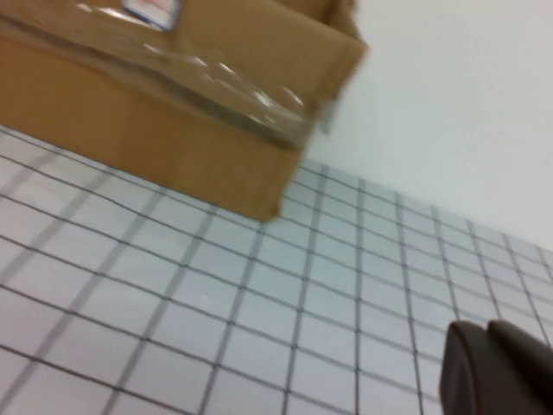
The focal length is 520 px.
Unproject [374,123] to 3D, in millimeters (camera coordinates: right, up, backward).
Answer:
(112, 108, -594)

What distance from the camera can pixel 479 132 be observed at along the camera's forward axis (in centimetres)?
58.3

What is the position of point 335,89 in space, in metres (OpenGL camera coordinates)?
(0.044, 0.094, -0.382)

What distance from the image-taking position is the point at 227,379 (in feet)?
1.050

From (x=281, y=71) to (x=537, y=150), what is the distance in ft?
1.162

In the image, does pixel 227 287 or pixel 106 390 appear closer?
pixel 106 390

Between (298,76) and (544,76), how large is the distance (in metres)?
0.312

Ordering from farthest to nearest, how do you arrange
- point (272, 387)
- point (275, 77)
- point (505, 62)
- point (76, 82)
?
point (505, 62), point (76, 82), point (275, 77), point (272, 387)

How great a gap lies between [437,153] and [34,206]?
426mm

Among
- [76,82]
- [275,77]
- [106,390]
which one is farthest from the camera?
[76,82]

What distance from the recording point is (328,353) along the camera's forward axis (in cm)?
36.9

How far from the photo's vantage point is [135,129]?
432mm

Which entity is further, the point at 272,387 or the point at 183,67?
the point at 183,67

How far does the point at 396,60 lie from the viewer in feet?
1.826

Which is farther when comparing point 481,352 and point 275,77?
point 275,77

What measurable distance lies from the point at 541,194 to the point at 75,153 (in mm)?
504

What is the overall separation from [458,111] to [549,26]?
11.6 cm

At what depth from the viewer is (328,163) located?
2.049ft

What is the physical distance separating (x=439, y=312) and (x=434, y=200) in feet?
0.681

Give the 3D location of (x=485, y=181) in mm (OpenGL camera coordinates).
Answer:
(243, 43, -612)

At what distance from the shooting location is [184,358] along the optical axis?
32.1 cm

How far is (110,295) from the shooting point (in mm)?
341

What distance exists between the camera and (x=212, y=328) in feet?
1.145
